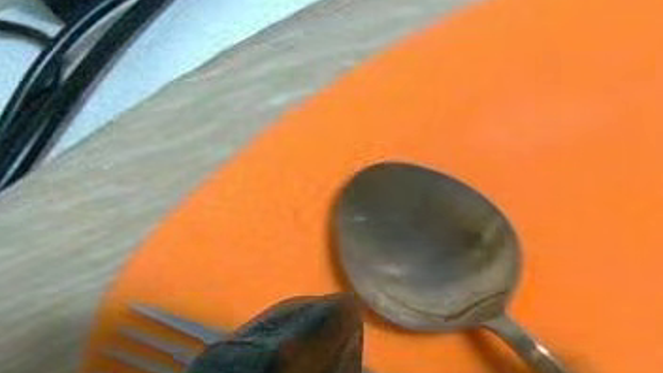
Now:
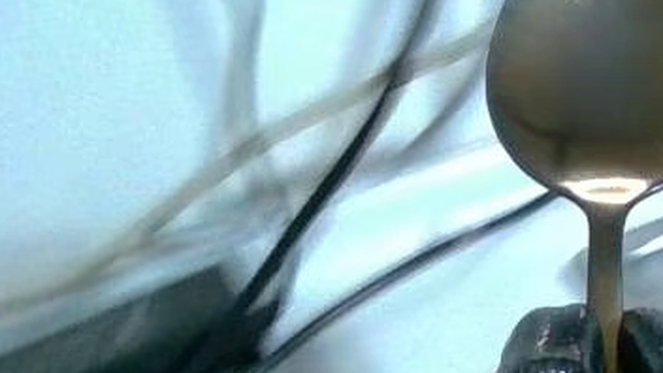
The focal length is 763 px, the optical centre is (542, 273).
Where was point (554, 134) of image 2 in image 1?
moved
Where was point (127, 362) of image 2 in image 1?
out of view
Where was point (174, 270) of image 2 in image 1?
out of view
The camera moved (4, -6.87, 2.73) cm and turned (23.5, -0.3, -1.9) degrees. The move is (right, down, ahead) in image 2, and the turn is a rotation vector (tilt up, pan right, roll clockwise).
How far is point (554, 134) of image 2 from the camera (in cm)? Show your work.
Match in image 1: it moved, so can't triangulate
Depth ~ 12.5 cm
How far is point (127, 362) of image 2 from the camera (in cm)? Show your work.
Match in image 1: out of view, so can't triangulate
Depth ~ 30.6 cm
